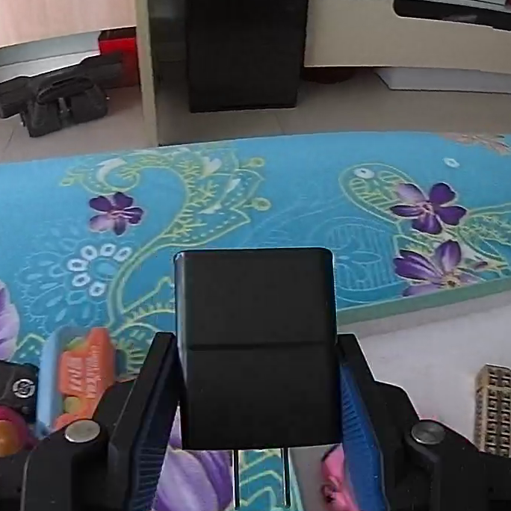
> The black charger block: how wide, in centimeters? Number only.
3.6
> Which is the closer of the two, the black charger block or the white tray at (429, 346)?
black charger block
